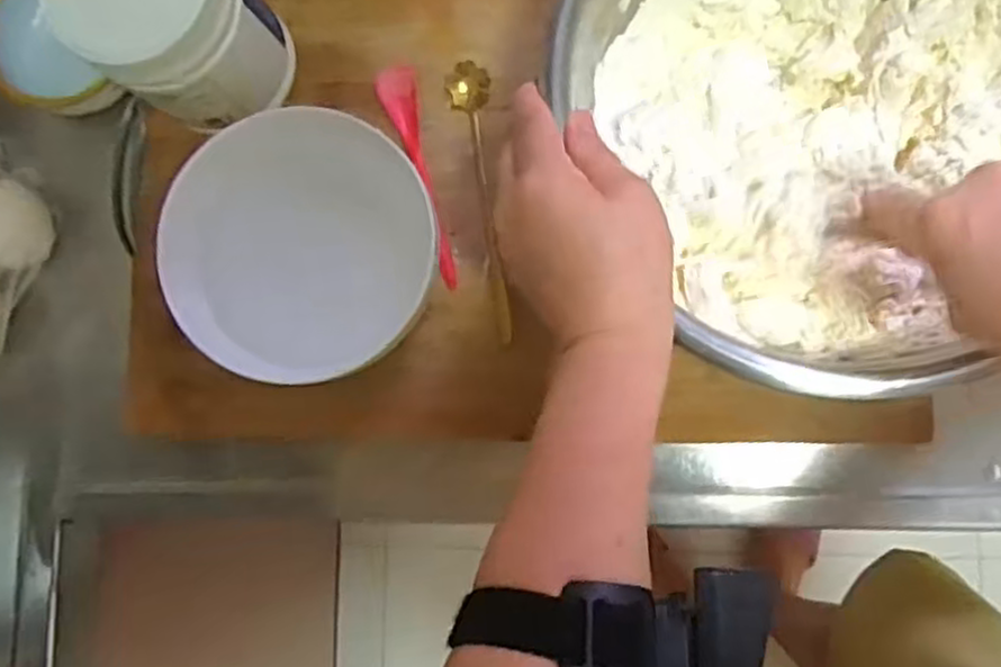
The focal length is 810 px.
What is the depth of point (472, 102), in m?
0.48
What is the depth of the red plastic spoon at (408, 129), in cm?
49.4
